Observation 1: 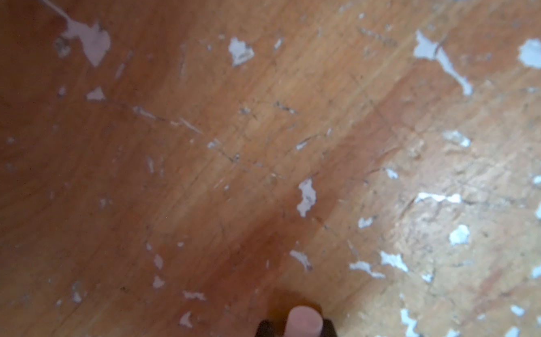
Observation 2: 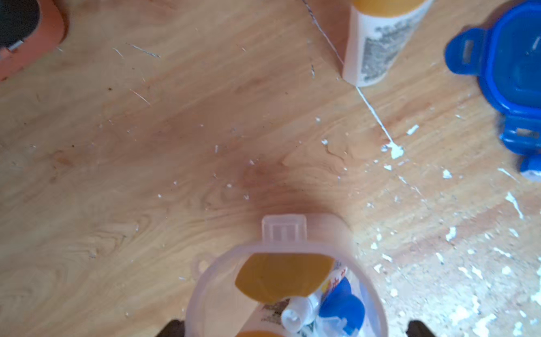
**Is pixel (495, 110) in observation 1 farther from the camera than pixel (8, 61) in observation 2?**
no

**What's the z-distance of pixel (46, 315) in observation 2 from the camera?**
about 27 centimeters

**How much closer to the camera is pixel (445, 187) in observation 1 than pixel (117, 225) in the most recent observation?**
18 centimeters

